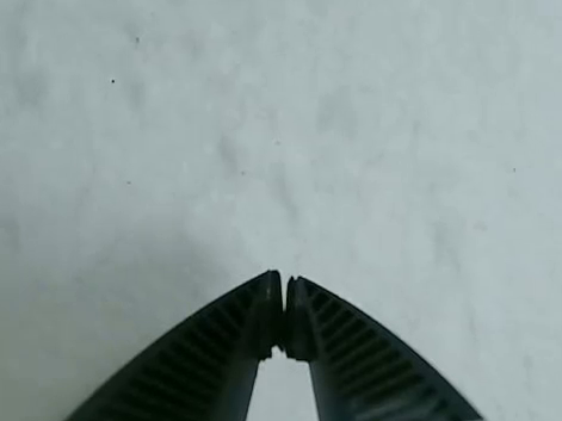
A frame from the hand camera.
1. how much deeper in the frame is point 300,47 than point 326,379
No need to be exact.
I'd say 8 centimeters.
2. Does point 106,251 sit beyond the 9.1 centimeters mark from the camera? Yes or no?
Yes
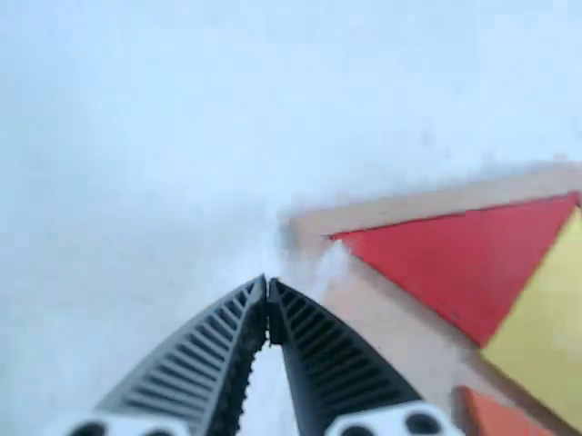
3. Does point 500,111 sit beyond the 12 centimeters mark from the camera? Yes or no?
Yes
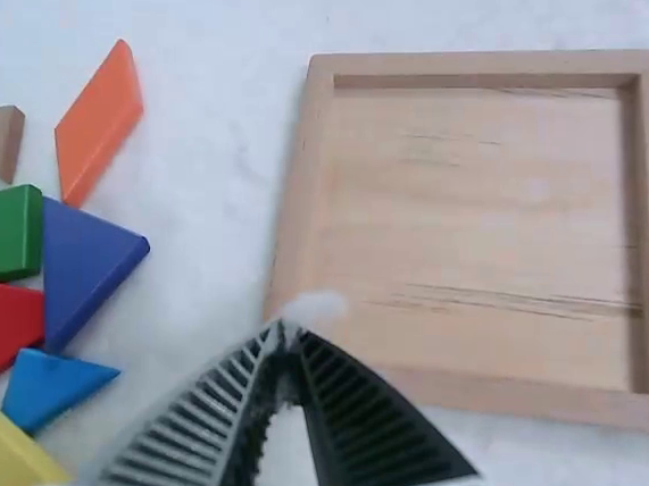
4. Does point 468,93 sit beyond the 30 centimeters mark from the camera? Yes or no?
No
